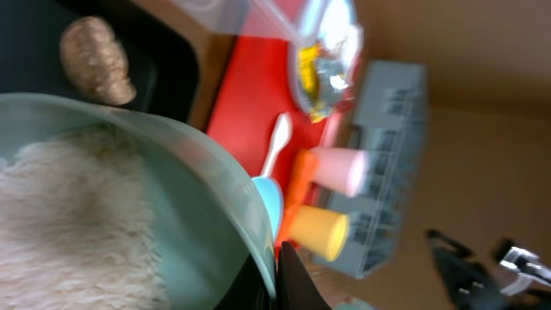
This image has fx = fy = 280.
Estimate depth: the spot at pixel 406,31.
~69.9 centimeters
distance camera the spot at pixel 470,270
~40.1 centimeters
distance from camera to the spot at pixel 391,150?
~58.5 centimeters
